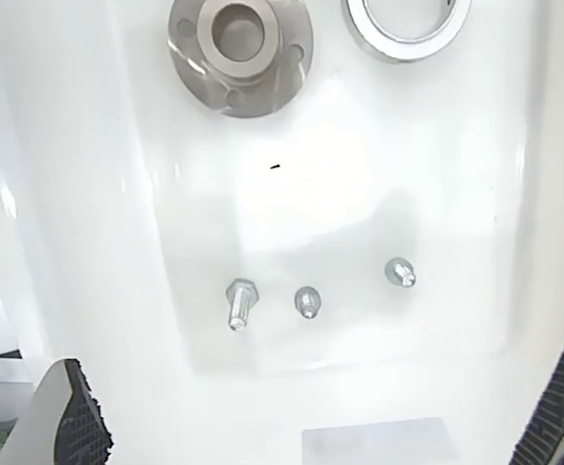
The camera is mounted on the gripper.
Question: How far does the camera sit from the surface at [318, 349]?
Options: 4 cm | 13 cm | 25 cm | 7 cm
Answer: 25 cm

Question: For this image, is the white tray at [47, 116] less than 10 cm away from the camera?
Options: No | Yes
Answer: No

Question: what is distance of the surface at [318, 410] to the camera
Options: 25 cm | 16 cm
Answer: 25 cm

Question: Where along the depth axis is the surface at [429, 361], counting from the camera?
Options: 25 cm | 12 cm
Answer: 25 cm

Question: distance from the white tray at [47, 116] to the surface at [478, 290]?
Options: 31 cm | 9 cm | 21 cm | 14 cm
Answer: 21 cm

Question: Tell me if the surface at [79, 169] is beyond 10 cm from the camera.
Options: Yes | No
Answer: Yes

